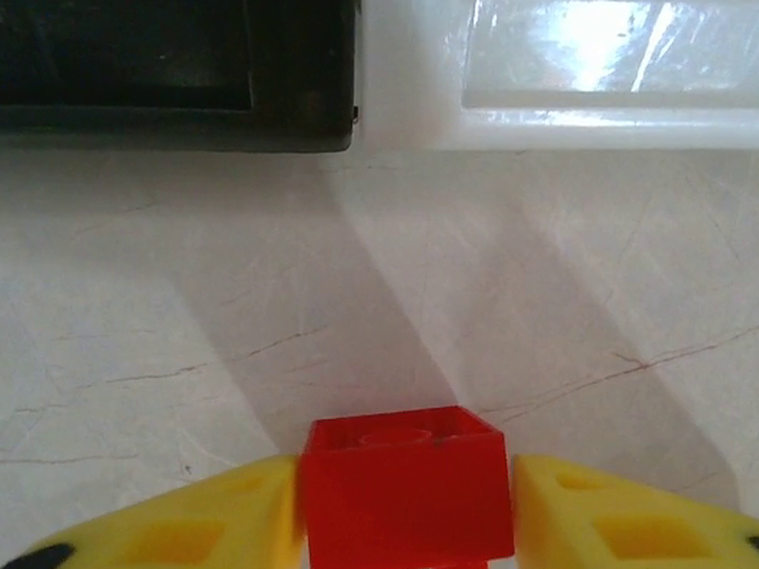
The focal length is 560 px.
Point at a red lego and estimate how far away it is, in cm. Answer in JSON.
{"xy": [403, 488], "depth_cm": 8.4}
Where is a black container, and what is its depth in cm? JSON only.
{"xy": [99, 50], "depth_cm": 8.0}
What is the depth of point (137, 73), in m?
0.083
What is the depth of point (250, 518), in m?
0.068
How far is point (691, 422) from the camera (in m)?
0.123
